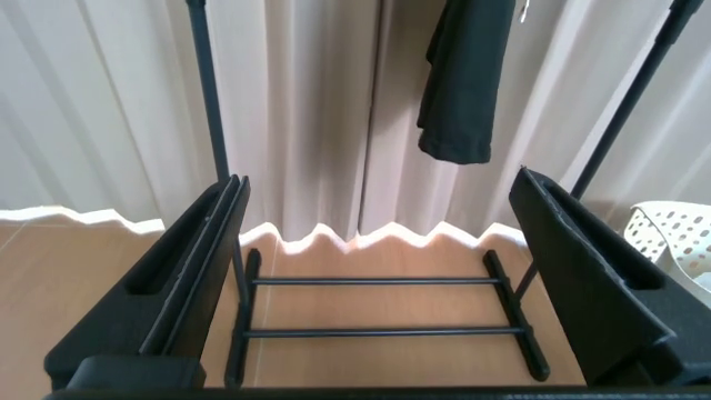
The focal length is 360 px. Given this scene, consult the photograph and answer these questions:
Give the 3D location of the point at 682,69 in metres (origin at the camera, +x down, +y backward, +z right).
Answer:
(-0.316, -0.900, 0.816)

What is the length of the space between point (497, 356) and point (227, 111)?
0.939 m

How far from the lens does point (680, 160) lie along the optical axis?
3.550ft

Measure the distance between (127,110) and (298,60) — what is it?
18.80 inches

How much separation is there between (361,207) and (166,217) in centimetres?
63.6

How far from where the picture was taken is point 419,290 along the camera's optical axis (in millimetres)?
1082

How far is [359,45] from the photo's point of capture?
2.658 ft

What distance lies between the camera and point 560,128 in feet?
3.351

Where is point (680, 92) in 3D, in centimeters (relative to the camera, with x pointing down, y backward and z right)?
(-26.9, -93.6, 84.4)

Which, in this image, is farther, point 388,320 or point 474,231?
point 474,231

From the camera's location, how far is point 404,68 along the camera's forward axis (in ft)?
2.775

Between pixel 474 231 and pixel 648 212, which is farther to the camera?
pixel 474 231

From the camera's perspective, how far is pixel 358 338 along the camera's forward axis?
95.2 cm

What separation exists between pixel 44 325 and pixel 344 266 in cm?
80.6

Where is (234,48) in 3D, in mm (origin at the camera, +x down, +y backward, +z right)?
(-344, -839, -271)

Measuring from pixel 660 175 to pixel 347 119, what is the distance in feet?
3.241

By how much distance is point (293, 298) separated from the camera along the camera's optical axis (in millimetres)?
1040

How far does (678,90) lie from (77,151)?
1.633 meters

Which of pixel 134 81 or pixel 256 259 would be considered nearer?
pixel 134 81

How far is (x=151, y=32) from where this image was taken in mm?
822

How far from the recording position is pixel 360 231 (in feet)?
3.787
